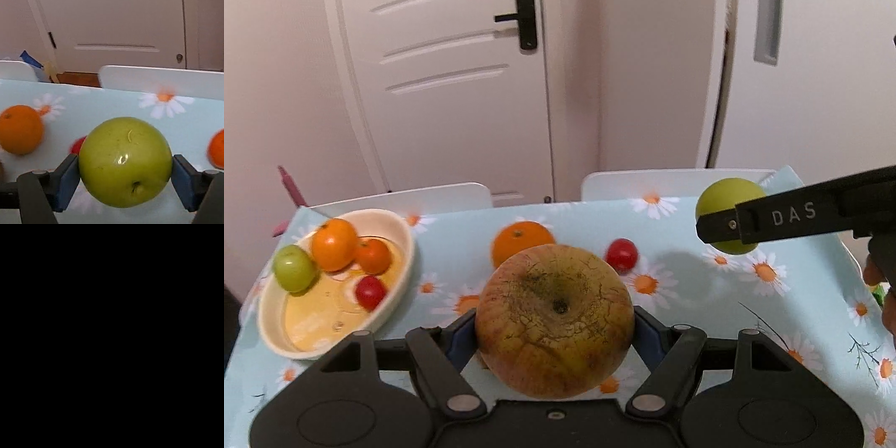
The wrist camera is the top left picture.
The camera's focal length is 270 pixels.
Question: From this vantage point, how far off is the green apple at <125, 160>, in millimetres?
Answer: I'd say 119 mm.

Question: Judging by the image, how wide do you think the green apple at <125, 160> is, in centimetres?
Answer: 4.6 cm wide.

